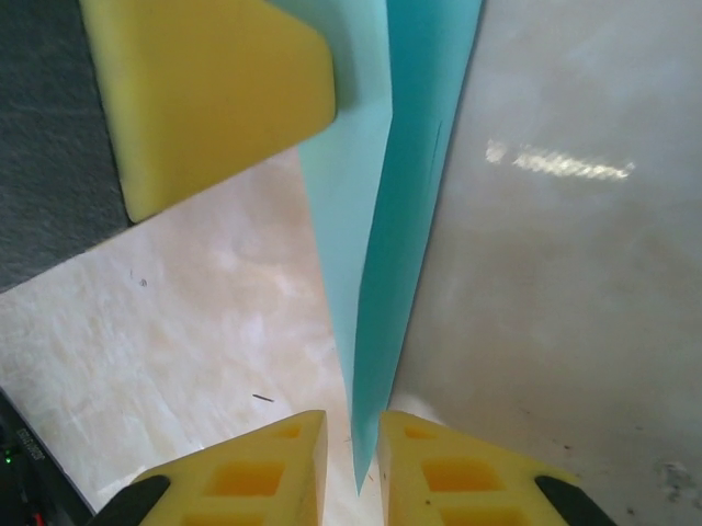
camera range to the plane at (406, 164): 0.09m
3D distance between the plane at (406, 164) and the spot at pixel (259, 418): 0.10m
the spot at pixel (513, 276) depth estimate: 0.08m
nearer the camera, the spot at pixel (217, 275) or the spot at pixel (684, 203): The spot at pixel (684, 203)
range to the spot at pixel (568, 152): 0.07m
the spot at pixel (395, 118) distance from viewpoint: 0.08m
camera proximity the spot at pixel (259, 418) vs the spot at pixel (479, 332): The spot at pixel (479, 332)
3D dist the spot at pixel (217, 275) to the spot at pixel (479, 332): 0.09m
